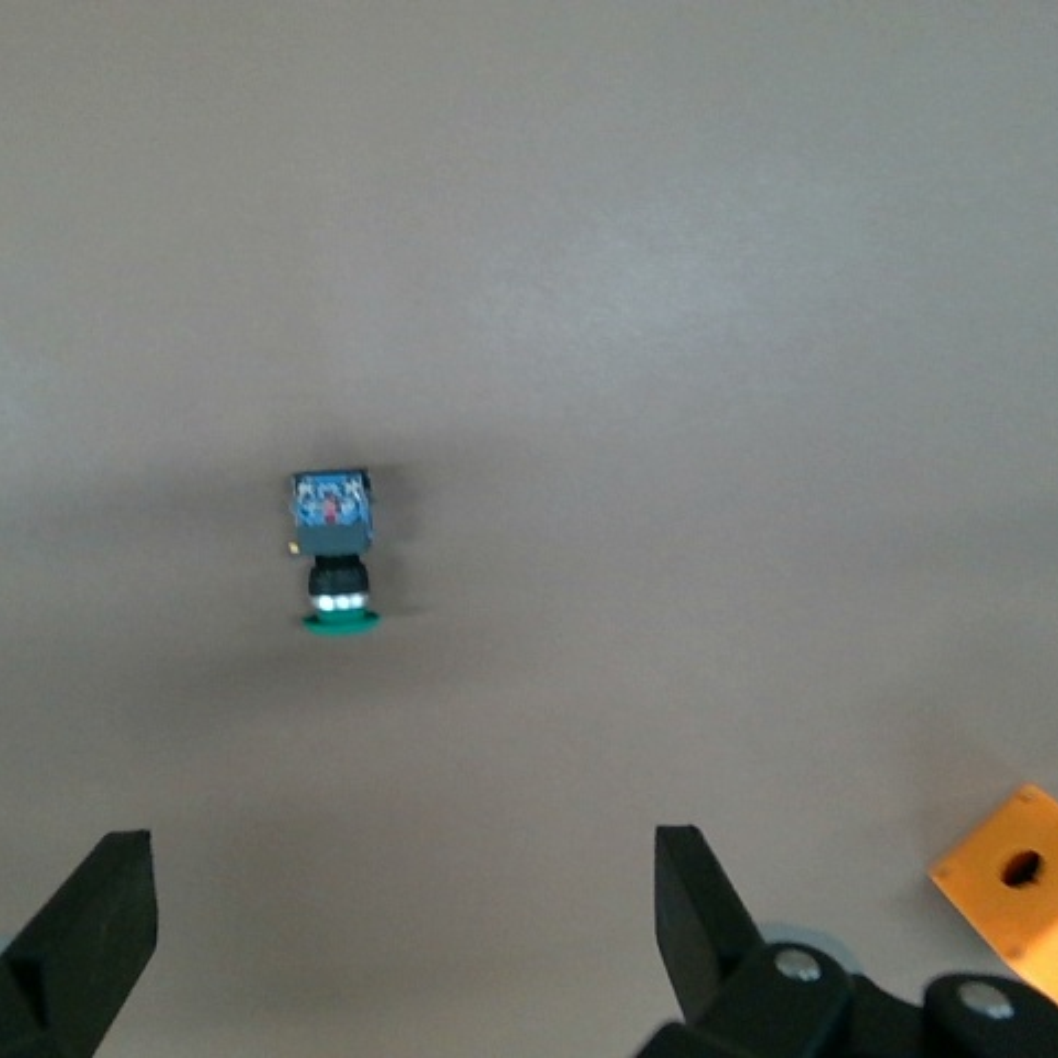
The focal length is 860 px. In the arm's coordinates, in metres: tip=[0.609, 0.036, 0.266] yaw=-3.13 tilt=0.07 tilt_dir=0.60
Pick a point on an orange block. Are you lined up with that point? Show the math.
Orange block: pixel (1056, 898)
Going straight down, the gripper lands at: (467, 568)
Error right in the image ≈ 0.267 m
Error up in the image ≈ -0.143 m
Image right, in the arm's axes = (cos(yaw), sin(yaw)) = (cos(-3.13), sin(-3.13)) = (-1.000, -0.012)
Image up, in the arm's axes = (-sin(yaw), cos(yaw)) = (0.012, -1.000)
Move = error right · image right + error up · image up = 0.267 · (-1.000, -0.012) + (-0.143) · (0.012, -1.000) = (-0.269, 0.140) m
Target = tip + move = (0.609, 0.036) + (-0.269, 0.140) = (0.340, 0.176) m
Distance to move = √((-0.269)² + 0.140²) = 0.303 m
Lined up (within 0.02 m)? 0.303 ≥ 0.02, so no
